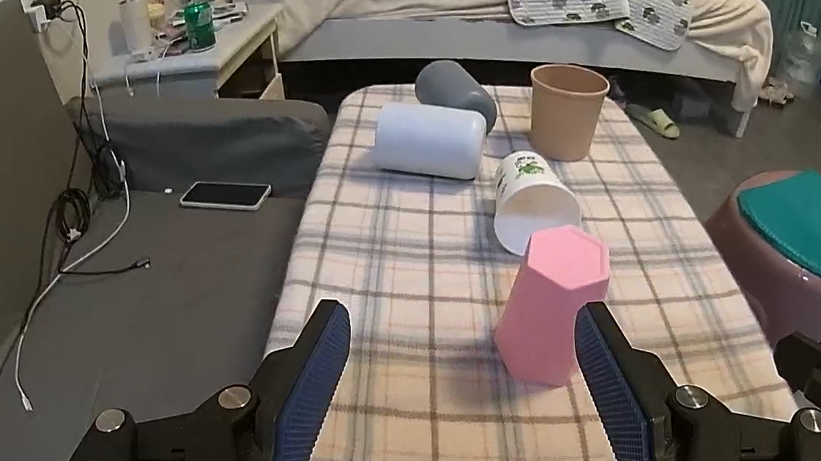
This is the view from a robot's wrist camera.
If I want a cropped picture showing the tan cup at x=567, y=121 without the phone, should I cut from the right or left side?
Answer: left
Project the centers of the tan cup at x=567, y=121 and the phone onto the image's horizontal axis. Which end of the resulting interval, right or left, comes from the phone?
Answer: left
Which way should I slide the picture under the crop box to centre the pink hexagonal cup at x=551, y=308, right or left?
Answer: left
